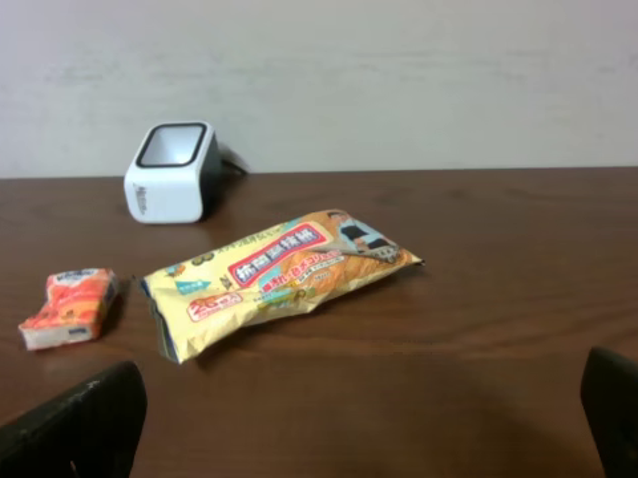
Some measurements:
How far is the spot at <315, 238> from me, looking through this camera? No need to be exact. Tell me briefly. Roughly 37 centimeters from the viewpoint.
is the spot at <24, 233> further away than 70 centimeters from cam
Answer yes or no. No
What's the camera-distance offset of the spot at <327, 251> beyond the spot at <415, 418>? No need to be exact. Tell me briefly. About 9 centimeters further away.
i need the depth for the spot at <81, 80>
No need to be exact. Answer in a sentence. It's about 58 centimeters away.
